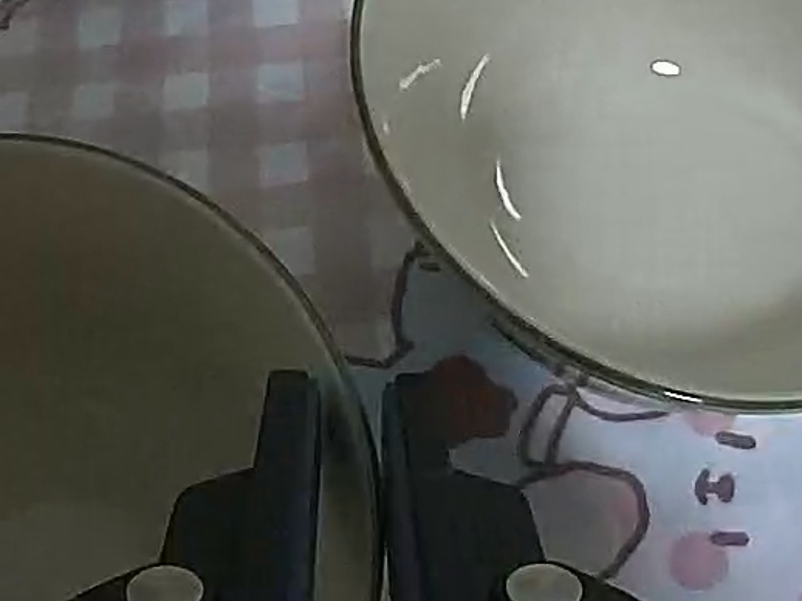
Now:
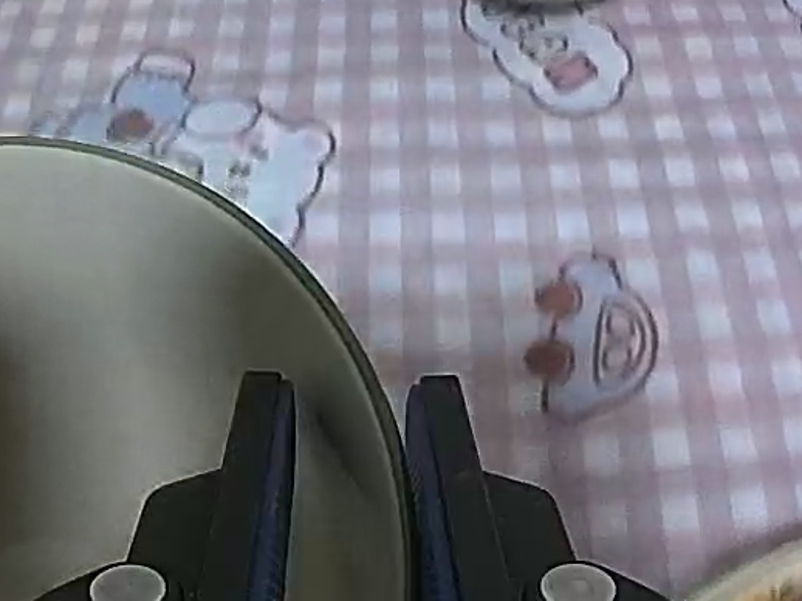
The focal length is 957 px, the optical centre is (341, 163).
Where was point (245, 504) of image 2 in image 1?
on the gripper
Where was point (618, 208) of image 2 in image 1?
out of view
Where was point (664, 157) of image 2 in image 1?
out of view
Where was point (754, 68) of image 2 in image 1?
out of view
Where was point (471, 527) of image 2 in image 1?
on the gripper
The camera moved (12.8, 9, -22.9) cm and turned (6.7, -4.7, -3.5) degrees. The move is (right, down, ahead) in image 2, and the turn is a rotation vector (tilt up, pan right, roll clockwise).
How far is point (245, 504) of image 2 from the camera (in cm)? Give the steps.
Same point in image 1: it moves with the camera, so can't triangulate
Estimated depth ≈ 9.0 cm
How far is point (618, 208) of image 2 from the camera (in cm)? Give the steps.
Same point in image 1: out of view, so can't triangulate
Estimated depth ≈ 36.5 cm
